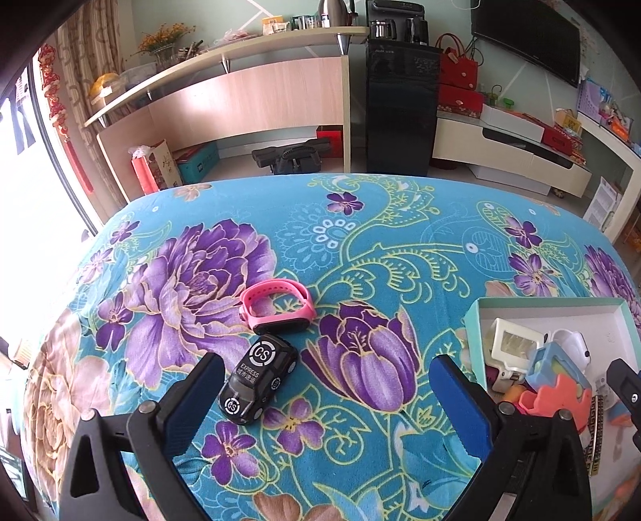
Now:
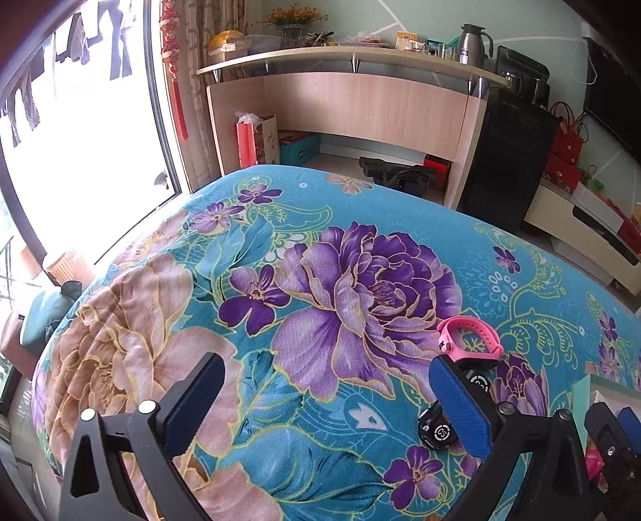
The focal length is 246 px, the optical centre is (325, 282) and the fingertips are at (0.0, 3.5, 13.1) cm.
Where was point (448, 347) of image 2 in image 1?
[244, 318]
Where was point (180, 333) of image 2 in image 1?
[78, 364]
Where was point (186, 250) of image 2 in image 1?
[77, 300]
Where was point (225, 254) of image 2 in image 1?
[98, 293]
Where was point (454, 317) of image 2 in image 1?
[252, 286]
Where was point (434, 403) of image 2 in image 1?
[230, 377]
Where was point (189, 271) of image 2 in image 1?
[77, 316]
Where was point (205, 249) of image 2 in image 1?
[88, 295]
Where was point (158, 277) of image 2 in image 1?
[63, 329]
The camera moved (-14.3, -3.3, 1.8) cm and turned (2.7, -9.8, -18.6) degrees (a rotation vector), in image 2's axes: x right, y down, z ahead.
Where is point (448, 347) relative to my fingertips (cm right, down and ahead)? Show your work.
In image 1: (244, 318)
Lens distortion: too large to triangulate
Estimated depth ~ 17.9 cm
Right of the camera ~ 10.1 cm
Down from the camera ~ 5.3 cm
From the fingertips = (right, down, depth) - fingertips = (10.1, 5.3, 17.9) - (0.0, 3.5, 13.1) = (10.1, 1.8, 4.8) cm
Would the fingertips close on that exact spot? no
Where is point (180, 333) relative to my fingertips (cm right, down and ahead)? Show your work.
In image 1: (78, 364)
Lens distortion: too large to triangulate
Estimated depth ~ 19.0 cm
Right of the camera ~ -12.9 cm
Down from the camera ~ 4.5 cm
From the fingertips = (right, down, depth) - fingertips = (-12.9, 4.5, 19.0) - (0.0, 3.5, 13.1) = (-12.9, 1.0, 5.9) cm
Would the fingertips close on that exact spot? no
